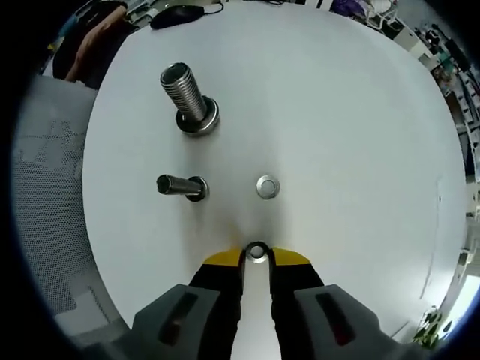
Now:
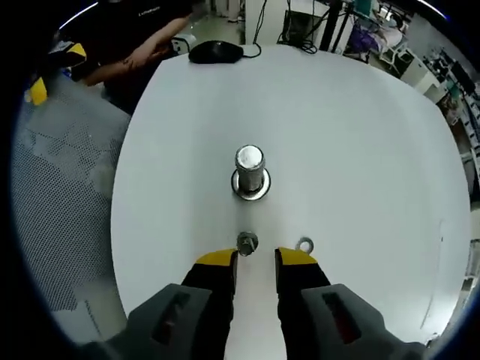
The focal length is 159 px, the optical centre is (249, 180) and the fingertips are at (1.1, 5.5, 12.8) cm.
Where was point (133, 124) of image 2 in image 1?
[98, 97]
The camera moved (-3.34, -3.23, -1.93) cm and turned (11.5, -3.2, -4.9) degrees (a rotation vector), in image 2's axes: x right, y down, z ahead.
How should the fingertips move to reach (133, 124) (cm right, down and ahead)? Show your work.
Same point in image 1: (98, 97)
Lens distortion: too large to triangulate
Depth by eye ≈ 19.6 cm
Right of the camera ≈ -19.1 cm
Down from the camera ≈ -9.2 cm
From the fingertips = (right, down, depth) - fingertips = (-19.1, -9.2, 19.6) - (1.1, 5.5, 12.8) = (-20.2, -14.7, 6.8) cm
Is that point where the fingertips would close? no
